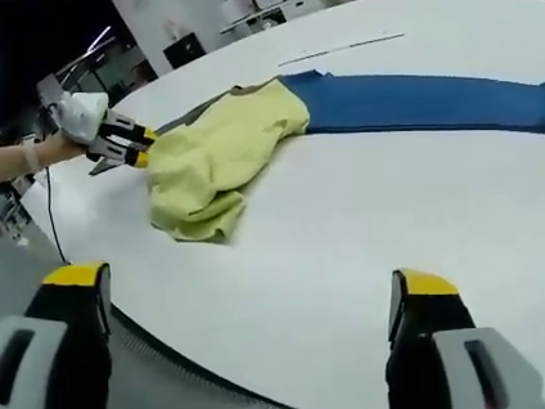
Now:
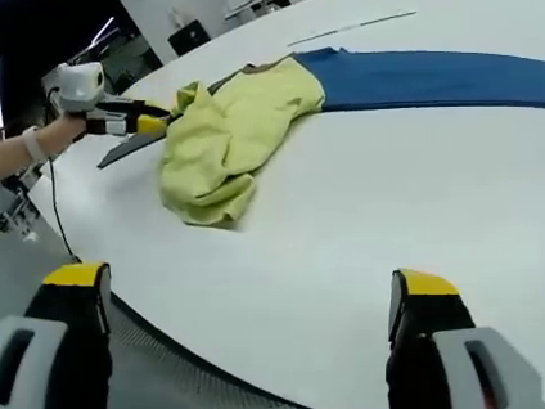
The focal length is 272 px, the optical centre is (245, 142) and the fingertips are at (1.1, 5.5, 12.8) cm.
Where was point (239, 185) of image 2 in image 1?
[229, 202]
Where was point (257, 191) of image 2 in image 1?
[246, 208]
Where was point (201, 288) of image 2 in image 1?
[191, 298]
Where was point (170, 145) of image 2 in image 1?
[159, 163]
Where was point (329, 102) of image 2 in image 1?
[313, 124]
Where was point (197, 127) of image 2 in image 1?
[185, 146]
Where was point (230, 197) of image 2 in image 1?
[221, 213]
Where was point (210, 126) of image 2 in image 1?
[198, 145]
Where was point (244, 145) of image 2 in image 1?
[232, 164]
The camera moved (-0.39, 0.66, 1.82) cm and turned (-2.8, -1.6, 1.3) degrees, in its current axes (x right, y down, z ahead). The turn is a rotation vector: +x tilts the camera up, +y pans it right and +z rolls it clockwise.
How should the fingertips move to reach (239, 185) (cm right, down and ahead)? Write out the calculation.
Match in image 1: (229, 202)
Lens distortion: small
With the camera's turn undone = (229, 202) rotated by (2.8, 1.6, -1.3) degrees = (238, 188)
Parallax in y = 188 - 185 = 3 px, too small to triangulate
Depth by eye: about 24.9 cm
Right of the camera = (x - centre x) * depth / focal length = (239 - 245) * 24.9 / 272 = -0.5 cm
Down from the camera = (y - centre y) * depth / focal length = (185 - 142) * 24.9 / 272 = 3.9 cm
From the fingertips = (right, down, depth) - fingertips = (-0.5, 3.9, 24.9) - (1.1, 5.5, 12.8) = (-1.6, -1.6, 12.1) cm
Between the fingers? no
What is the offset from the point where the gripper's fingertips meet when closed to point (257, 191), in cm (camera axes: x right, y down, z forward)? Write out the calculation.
Match in image 1: (246, 208)
Lens distortion: small
With the camera's turn undone = (246, 208) rotated by (2.8, 1.6, -1.3) degrees = (255, 194)
Parallax in y = 194 - 191 = 3 px, too small to triangulate
Depth by eye: about 25.2 cm
Right of the camera = (x - centre x) * depth / focal length = (257 - 245) * 25.2 / 272 = 1.1 cm
Down from the camera = (y - centre y) * depth / focal length = (191 - 142) * 25.2 / 272 = 4.5 cm
From the fingertips = (right, down, depth) - fingertips = (1.1, 4.5, 25.2) - (1.1, 5.5, 12.8) = (0.0, -1.0, 12.4) cm
Between the fingers? no
